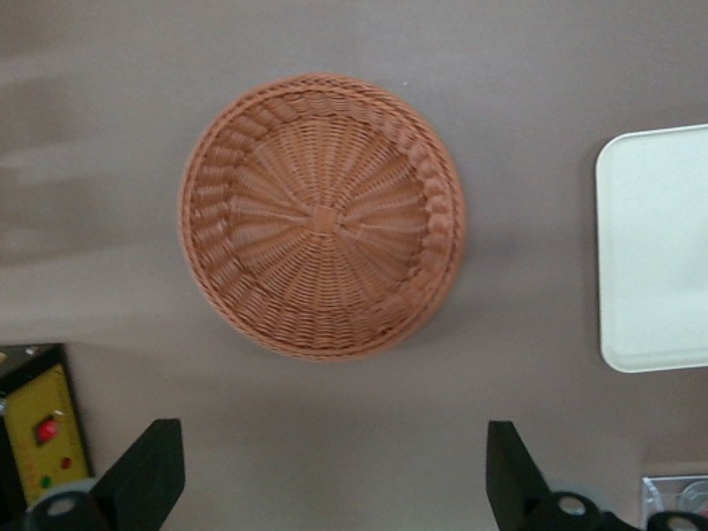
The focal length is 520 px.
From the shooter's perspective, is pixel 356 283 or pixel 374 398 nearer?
pixel 356 283

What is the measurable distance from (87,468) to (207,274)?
0.334 m

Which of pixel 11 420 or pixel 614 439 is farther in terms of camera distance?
pixel 614 439

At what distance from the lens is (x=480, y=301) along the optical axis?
58.3cm

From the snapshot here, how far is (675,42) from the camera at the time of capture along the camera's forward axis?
49.9 centimetres

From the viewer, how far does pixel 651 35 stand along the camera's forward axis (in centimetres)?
50.0

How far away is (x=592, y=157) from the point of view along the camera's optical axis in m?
0.533

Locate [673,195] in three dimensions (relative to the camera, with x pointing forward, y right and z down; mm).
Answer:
(530, 338, -74)

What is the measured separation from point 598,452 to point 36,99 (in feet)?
2.503

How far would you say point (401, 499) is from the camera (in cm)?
65.5

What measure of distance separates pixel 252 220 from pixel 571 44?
14.94 inches

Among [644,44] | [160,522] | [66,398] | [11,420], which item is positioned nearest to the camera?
[160,522]

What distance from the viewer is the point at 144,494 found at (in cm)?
12.6

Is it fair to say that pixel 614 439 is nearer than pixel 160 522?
No

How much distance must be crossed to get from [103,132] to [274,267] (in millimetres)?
241

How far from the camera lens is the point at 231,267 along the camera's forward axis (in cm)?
58.3

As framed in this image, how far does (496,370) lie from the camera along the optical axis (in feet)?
1.970

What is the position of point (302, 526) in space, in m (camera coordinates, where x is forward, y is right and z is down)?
(0.681, -0.067, 0.340)

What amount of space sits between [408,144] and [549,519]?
0.459 m

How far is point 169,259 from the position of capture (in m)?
0.614

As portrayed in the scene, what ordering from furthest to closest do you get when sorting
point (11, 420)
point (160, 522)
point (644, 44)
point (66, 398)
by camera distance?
point (66, 398) > point (11, 420) > point (644, 44) > point (160, 522)

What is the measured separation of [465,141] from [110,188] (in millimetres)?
402

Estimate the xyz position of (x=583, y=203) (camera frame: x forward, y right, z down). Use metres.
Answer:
(0.545, 0.247, -0.067)
